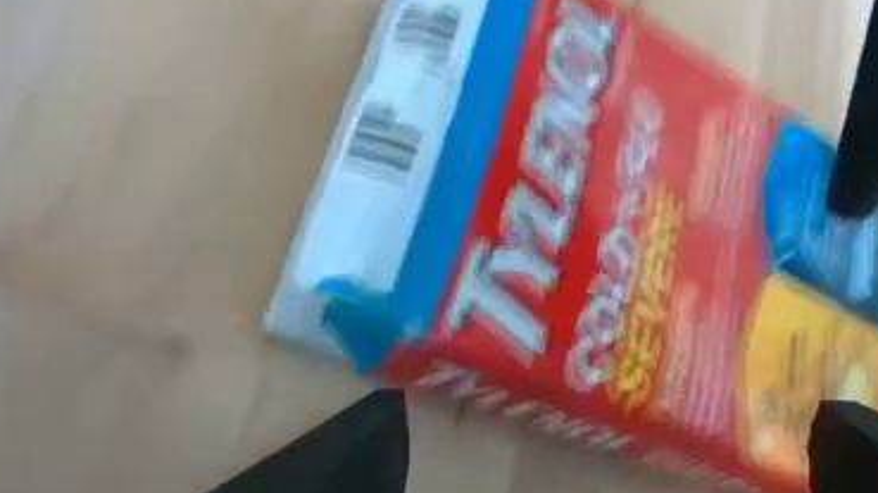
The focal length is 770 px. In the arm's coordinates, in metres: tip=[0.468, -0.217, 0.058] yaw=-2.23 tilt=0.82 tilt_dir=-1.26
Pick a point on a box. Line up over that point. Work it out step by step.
Box: pixel (577, 263)
Spot straight below the gripper: (477, 452)
Gap right in the image ≈ 0.002 m
Gap up in the image ≈ 0.028 m
Image right, in the arm's axes = (cos(yaw), sin(yaw)) = (cos(-2.23), sin(-2.23)) = (-0.612, -0.790)
Image up, in the arm's axes = (-sin(yaw), cos(yaw)) = (0.790, -0.612)
Move = gap right × image right + gap up × image up = 0.002 × (-0.612, -0.790) + 0.028 × (0.790, -0.612) = (0.021, -0.019) m
Target = tip + move = (0.468, -0.217) + (0.021, -0.019) = (0.489, -0.236) m
Distance to move = √(0.021² + (-0.019)²) = 0.028 m
Already lined up (within 0.02 m)? 0.028 ≥ 0.02, so no
